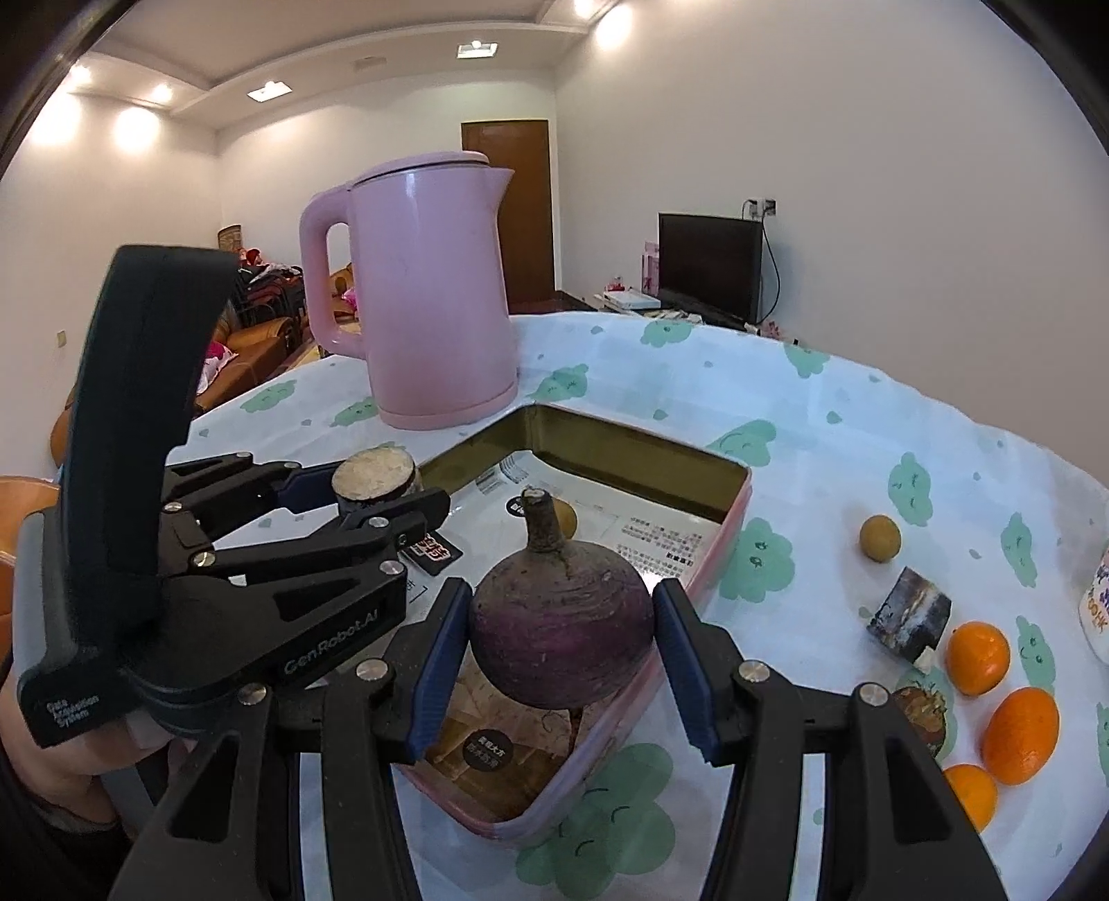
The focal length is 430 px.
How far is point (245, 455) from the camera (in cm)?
15.2
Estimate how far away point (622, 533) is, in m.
0.233
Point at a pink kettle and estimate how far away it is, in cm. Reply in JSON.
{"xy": [437, 342], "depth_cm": 31.4}
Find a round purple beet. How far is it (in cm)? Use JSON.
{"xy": [563, 614], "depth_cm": 9.6}
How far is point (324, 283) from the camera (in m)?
0.320
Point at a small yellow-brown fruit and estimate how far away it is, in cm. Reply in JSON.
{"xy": [879, 536], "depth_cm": 19.5}
